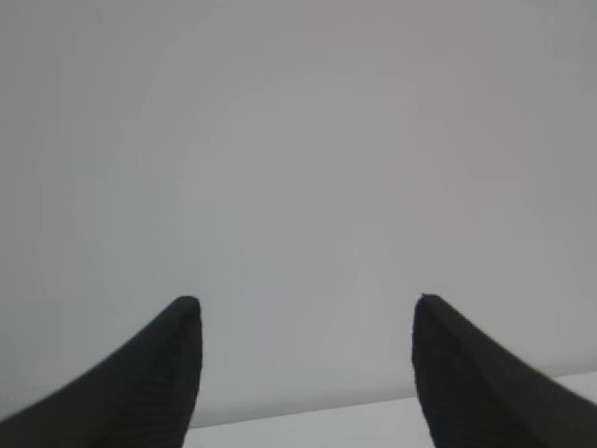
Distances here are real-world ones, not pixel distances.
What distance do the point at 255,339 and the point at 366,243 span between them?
18.4 centimetres

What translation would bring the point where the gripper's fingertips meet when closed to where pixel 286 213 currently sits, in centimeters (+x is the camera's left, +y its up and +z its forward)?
(1.5, 2.7, 38.4)

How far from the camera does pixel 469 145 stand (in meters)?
0.512

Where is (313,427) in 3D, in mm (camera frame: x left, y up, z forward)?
(-19, -275, 582)

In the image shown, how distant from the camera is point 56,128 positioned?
471mm

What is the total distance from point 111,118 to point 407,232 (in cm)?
34.5

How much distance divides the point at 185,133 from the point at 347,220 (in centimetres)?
20.0

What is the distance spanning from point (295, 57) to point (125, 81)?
17.4 cm

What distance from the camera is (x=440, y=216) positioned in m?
0.527

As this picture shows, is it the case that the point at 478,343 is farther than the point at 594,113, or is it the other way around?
the point at 594,113

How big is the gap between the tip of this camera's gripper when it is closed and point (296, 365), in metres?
0.502

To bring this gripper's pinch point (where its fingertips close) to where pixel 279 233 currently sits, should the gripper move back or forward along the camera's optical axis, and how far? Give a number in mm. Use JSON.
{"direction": "forward", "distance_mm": 393}

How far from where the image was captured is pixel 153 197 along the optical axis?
1.601 feet

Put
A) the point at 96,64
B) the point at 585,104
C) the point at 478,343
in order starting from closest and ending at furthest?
the point at 478,343 < the point at 96,64 < the point at 585,104

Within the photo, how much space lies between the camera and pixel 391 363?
60.8 cm

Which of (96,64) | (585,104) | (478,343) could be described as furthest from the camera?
(585,104)

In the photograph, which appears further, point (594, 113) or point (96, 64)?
point (594, 113)

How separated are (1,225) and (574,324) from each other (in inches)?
27.68

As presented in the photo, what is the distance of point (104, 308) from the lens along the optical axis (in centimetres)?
52.9

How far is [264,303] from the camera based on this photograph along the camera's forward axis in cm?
54.9

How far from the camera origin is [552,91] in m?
0.510

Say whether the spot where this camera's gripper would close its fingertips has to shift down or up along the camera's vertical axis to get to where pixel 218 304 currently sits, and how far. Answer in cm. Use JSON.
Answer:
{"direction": "down", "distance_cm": 8.2}

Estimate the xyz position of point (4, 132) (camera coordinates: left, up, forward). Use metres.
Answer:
(0.296, 0.077, 0.466)

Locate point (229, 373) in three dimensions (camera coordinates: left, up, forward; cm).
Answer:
(8.8, -21.0, 58.8)

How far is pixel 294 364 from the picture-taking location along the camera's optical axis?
0.593 meters

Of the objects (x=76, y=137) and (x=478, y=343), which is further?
(x=76, y=137)

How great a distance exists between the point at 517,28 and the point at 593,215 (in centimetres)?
23.8
